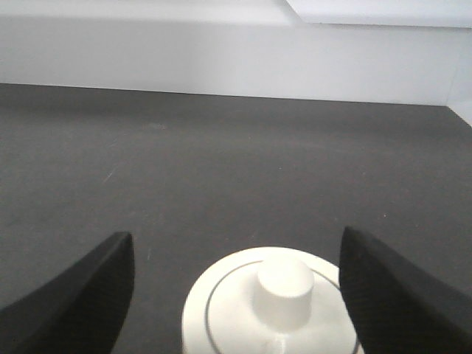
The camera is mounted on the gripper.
Operator: would 0.02 m of forward travel leave the gripper short of the glassware at pixel (273, 310)
(yes/no)
Robot: No.
Operator: The glassware at pixel (273, 310) - up or down from the gripper axis in the wrist image?
Robot: down
Operator: Should you shift left or right to be lined up with the glassware at pixel (273, 310)?
Robot: right
